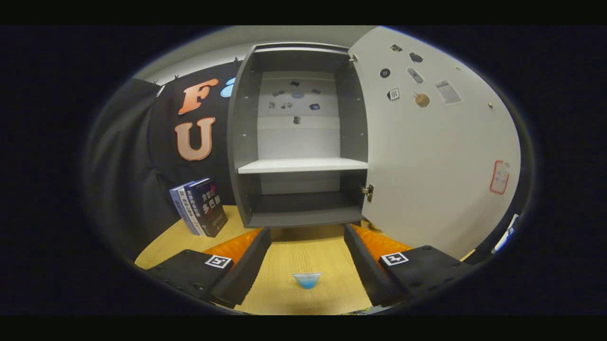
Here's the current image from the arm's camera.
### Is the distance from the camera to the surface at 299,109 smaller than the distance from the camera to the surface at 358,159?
No.

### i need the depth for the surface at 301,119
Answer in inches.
27.2 in.

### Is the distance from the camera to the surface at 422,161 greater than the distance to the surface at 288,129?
No.

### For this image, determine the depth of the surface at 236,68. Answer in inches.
28.9 in.

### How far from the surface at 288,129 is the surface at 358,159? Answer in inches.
14.4 in.

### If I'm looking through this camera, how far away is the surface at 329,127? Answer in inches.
28.1 in.

